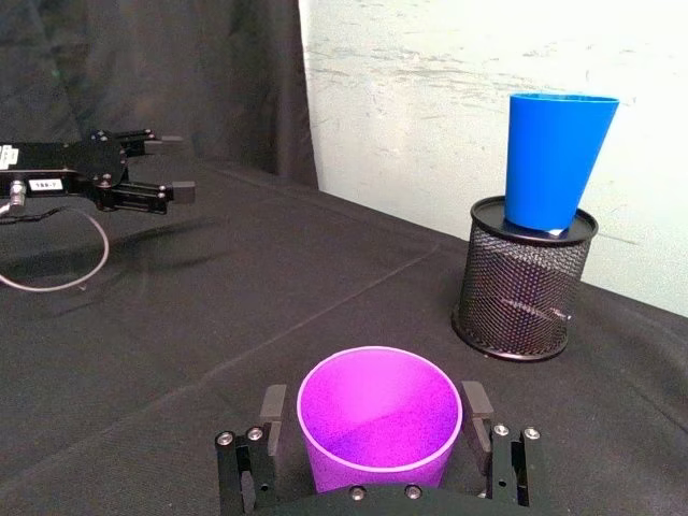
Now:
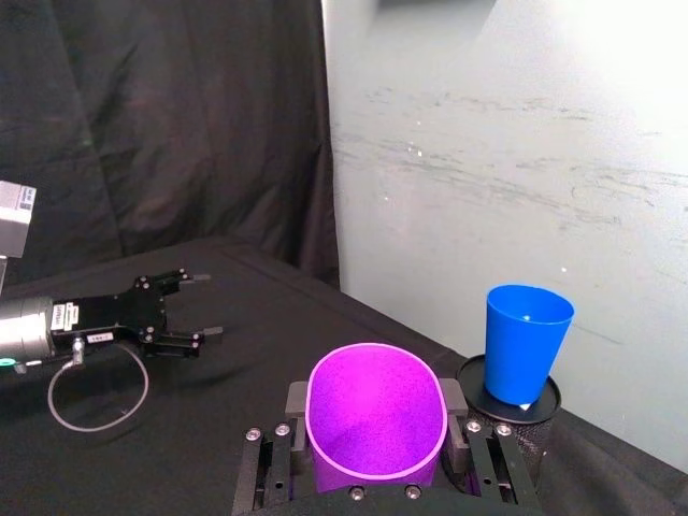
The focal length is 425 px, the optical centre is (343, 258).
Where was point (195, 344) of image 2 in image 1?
[161, 194]
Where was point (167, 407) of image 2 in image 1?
[133, 285]
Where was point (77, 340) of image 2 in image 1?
[17, 183]
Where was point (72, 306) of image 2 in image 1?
[10, 149]
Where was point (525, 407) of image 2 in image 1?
[554, 233]
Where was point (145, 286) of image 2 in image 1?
[103, 139]
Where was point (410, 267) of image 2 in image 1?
[405, 190]
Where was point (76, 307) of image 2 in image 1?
[16, 150]
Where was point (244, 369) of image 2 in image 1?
[224, 254]
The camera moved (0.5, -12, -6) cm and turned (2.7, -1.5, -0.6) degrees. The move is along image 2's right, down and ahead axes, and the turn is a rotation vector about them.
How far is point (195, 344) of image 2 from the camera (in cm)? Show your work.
Match in image 1: (161, 194)
Lens distortion: small
Corrected for the turn = (161, 194) rotated by (-2.7, 1.5, 0.6) degrees = (176, 213)
Disparity in y = 213 - 344 = -131 px
Pixels from centre = 213 - 258 = -45 px
Depth = (focal length * move down - pixels from centre * move ahead) / disparity = (425 * (-12) - (-45) * (-6)) / (-131) = (-5100 - 270) / (-131) = -5370 / (-131) = 41.0 cm
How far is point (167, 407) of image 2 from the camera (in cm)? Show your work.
Match in image 1: (133, 285)
Lens distortion: small
Corrected for the turn = (133, 285) rotated by (-2.7, 1.5, 0.6) degrees = (146, 303)
Disparity in y = 303 - 407 = -104 px
Pixels from centre = 303 - 258 = 45 px
Depth = (focal length * move down - pixels from centre * move ahead) / disparity = (425 * (-12) - 45 * (-6)) / (-104) = (-5100 - (-270)) / (-104) = -4830 / (-104) = 46.4 cm
